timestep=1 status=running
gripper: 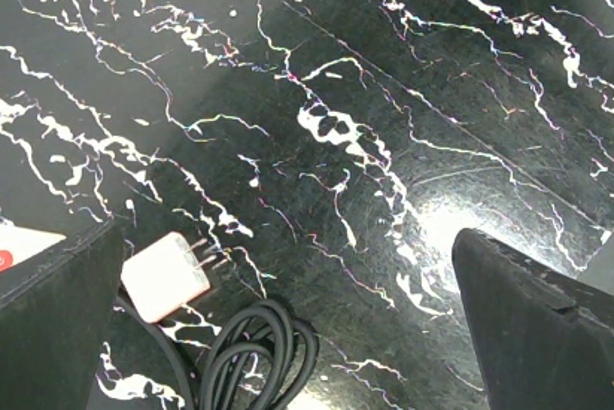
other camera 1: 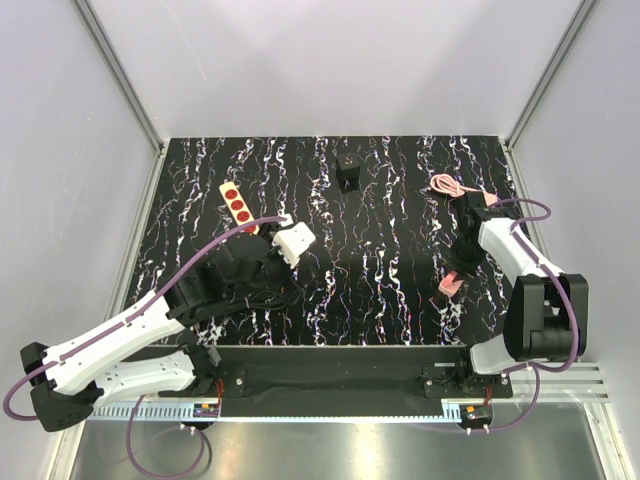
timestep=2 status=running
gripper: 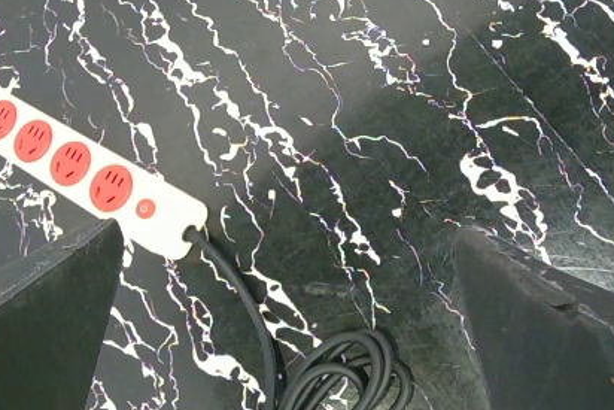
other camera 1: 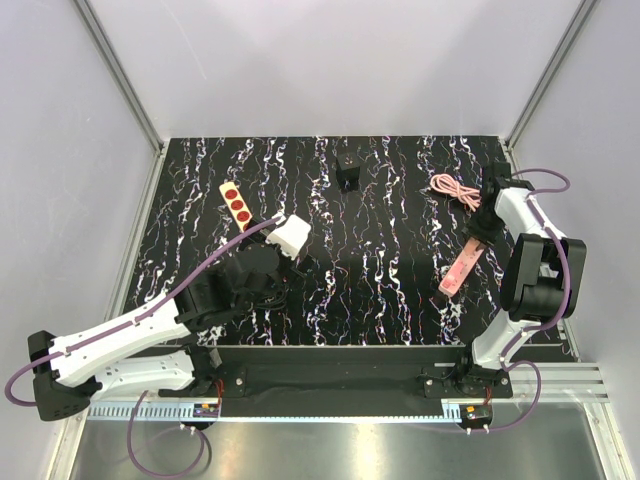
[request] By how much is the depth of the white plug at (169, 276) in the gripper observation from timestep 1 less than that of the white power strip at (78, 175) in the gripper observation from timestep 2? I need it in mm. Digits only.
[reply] 71
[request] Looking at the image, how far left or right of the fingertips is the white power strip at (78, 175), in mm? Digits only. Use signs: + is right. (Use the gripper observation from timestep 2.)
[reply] -163
